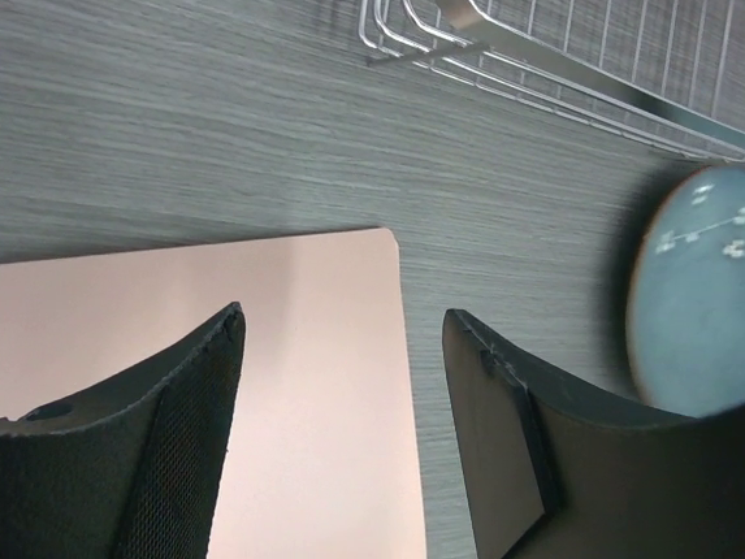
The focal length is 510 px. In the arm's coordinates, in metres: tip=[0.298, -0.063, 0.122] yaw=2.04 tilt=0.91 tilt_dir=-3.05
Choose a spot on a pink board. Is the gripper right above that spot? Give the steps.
Pink board: pixel (321, 480)
Spot straight below the gripper: (255, 281)
Offset right in the image ≈ 0.033 m
Offset up in the image ≈ -0.102 m
Image right, in the arm's axes = (cos(yaw), sin(yaw)) = (cos(2.04), sin(2.04)) = (-0.452, 0.892)
Image up, in the arm's axes = (-sin(yaw), cos(yaw)) = (-0.892, -0.452)
Move = offset right × image right + offset up × image up = 0.033 × (-0.452, 0.892) + (-0.102) × (-0.892, -0.452) = (0.076, 0.076) m
Target = tip + move = (0.298, -0.063) + (0.076, 0.076) = (0.374, 0.013) m
Length of the move = √(0.076² + 0.076²) = 0.107 m
Lined up (within 0.02 m)? 0.107 ≥ 0.02, so no
